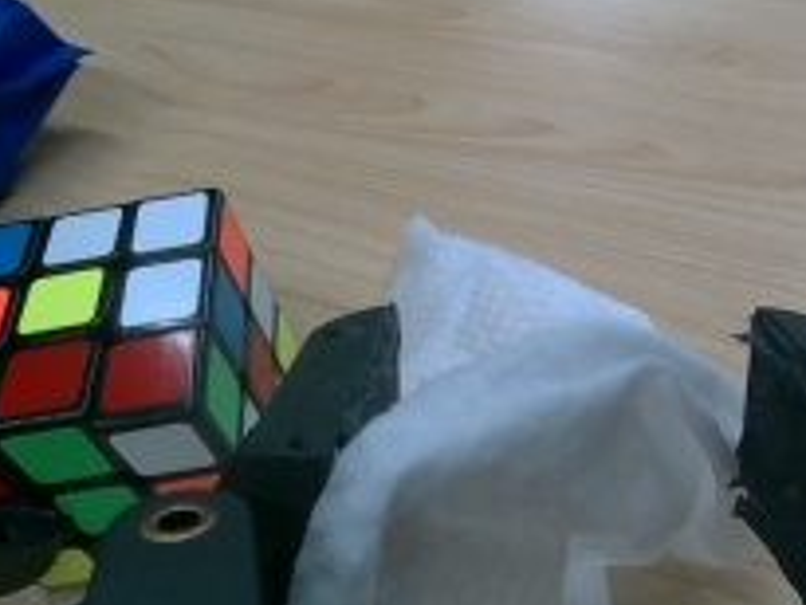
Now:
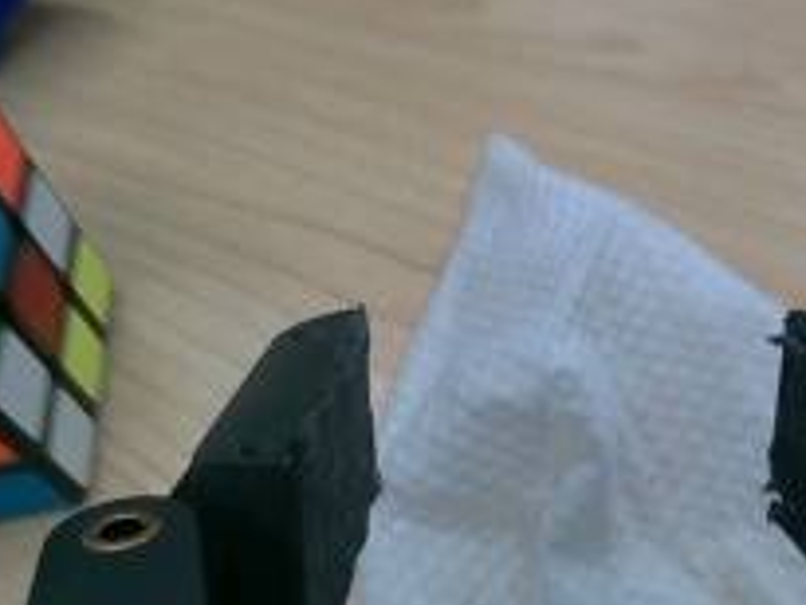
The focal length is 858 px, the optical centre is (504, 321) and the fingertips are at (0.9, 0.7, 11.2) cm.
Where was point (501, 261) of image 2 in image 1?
[408, 305]
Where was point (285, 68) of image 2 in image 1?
[258, 169]
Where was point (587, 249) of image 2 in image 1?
[466, 287]
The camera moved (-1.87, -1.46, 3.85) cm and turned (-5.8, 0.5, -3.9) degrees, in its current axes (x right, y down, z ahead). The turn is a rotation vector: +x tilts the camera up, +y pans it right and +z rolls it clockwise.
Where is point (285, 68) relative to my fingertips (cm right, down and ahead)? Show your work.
In image 1: (258, 169)
Lens distortion: small
Corrected for the turn = (258, 169) rotated by (5.8, -0.5, 3.9) degrees = (258, 60)
Disparity in x = 258 - 285 = -27 px
Pixels from centre = 258 - 504 = -246 px
Depth = (focal length * move right - pixels from centre * move ahead) / disparity = (858 * (-1.87) - (-246) * 3.85) / (-27) = (-1604.46 - (-947.1)) / (-27) = -657.36 / (-27) = 24.3 cm
Right of the camera = (x - centre x) * depth / focal length = (285 - 504) * 24.3 / 858 = -6.2 cm
Down from the camera = (y - centre y) * depth / focal length = (68 - 321) * 24.3 / 858 = -7.2 cm
Offset = (right, down, depth) - fingertips = (-6.2, -7.2, 24.3) - (0.9, 0.7, 11.2) = (-7.1, -7.9, 13.1) cm
Is that point where the fingertips would close? no
